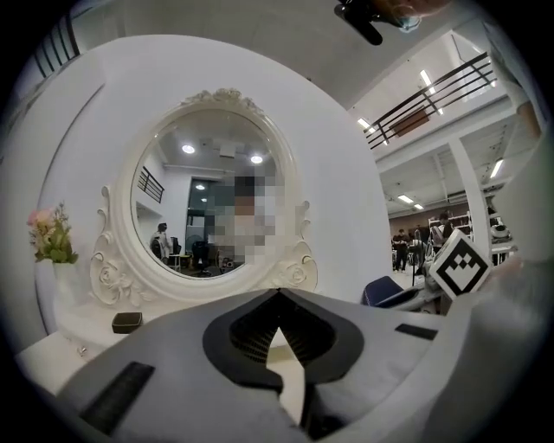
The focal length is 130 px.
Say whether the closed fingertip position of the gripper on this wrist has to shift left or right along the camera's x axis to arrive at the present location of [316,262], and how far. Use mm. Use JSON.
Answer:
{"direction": "right", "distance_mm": 122}

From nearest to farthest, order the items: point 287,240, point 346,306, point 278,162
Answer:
point 346,306 < point 287,240 < point 278,162

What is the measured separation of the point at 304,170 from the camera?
475 millimetres

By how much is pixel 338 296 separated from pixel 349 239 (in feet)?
0.780

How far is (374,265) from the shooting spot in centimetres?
57.9

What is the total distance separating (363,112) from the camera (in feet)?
11.140

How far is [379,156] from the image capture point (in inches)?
90.06

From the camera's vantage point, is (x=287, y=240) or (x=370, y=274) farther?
(x=370, y=274)

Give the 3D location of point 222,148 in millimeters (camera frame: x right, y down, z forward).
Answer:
(-191, -250, 394)

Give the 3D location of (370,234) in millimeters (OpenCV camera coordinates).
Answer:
(487, 67, 601)

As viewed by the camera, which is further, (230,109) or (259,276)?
(230,109)

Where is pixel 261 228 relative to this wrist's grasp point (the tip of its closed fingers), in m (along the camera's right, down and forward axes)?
(-0.055, -0.031, 0.271)

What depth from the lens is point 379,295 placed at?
1.632ft

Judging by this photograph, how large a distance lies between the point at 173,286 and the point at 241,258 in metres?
0.183

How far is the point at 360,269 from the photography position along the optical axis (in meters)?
0.522

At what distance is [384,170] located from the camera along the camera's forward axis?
7.374 ft

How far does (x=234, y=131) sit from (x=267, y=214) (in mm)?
339

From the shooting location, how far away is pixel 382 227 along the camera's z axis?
0.674 metres

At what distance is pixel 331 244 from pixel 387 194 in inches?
187.95

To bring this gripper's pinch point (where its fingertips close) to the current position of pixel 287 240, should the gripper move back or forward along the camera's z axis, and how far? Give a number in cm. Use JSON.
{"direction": "forward", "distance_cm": 25.2}

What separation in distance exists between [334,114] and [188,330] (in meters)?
1.125

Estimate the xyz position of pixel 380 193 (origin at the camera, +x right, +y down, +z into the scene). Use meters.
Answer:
(0.693, -0.190, 0.745)

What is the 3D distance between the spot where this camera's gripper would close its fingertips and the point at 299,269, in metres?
0.264

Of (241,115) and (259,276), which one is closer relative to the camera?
(259,276)

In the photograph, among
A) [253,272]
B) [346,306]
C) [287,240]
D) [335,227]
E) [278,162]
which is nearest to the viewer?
[346,306]

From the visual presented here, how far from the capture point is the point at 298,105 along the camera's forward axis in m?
0.563

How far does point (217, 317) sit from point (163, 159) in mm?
476
